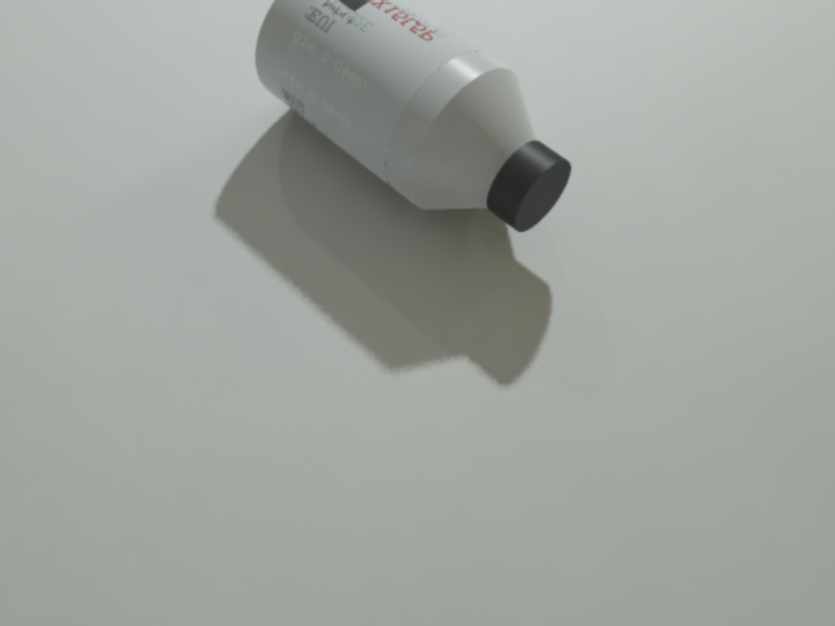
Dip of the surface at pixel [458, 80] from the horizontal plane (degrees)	7°
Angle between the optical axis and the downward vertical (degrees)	34°
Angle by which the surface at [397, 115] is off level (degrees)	51°
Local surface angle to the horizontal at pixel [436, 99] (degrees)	27°
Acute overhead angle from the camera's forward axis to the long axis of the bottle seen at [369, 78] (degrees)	49°
